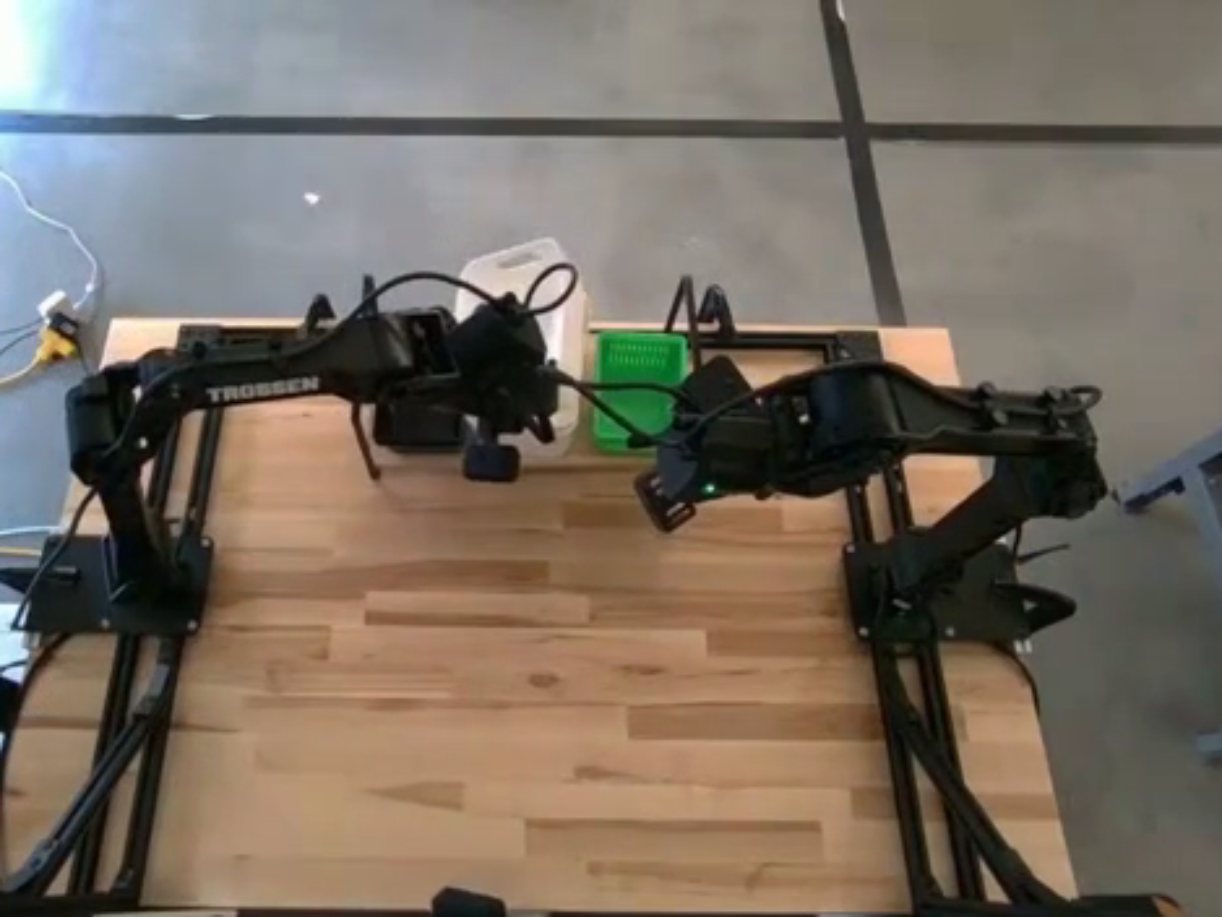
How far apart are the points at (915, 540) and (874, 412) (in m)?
0.420
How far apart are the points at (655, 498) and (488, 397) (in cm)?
21.4
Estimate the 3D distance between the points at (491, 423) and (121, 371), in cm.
35.5
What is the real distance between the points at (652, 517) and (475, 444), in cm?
24.1
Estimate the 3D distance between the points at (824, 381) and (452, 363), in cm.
32.0
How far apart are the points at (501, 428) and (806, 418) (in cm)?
30.6
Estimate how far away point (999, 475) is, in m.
0.737
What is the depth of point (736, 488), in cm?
59.8
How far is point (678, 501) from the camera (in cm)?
69.8
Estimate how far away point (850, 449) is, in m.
0.553
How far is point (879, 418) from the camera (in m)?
0.540
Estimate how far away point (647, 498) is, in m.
0.694
